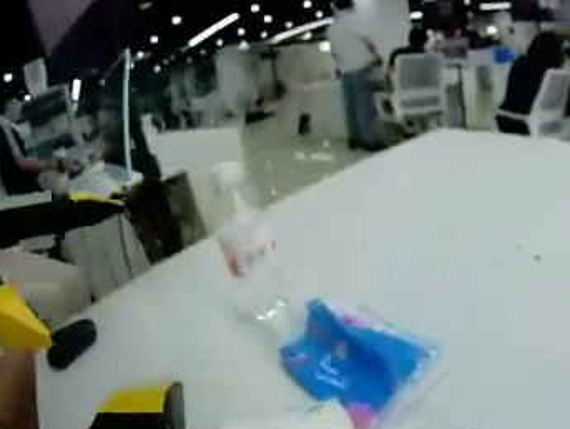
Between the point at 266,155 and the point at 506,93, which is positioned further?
the point at 266,155

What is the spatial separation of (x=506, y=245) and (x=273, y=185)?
3.047 m

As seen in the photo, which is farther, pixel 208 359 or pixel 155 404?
pixel 208 359

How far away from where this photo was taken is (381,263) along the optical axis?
1.417 ft

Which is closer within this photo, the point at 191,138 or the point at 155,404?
the point at 155,404

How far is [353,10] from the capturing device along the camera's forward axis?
10.486ft

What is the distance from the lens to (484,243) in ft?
1.323

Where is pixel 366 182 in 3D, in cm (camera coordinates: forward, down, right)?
(71.6, -6.8, 16.8)

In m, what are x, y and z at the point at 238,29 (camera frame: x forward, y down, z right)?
(4.731, -2.721, -0.838)

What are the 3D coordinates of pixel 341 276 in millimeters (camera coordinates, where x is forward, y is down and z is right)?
(430, 78, 69)

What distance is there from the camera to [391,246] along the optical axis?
461 millimetres

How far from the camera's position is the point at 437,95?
2.639 metres

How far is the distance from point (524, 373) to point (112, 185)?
2.359 ft

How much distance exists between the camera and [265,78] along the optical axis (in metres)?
4.972

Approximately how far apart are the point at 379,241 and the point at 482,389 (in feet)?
0.913

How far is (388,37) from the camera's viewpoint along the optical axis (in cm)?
326.1

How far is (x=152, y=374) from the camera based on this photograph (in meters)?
0.352

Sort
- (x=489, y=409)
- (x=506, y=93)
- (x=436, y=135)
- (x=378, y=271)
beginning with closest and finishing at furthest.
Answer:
(x=489, y=409) → (x=378, y=271) → (x=436, y=135) → (x=506, y=93)

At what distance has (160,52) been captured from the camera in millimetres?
4606

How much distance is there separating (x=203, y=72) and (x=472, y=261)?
16.824ft

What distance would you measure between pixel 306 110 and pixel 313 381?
15.550ft

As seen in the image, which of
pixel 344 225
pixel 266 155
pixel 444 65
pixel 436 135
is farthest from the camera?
pixel 266 155

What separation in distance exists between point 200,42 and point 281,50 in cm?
122.8
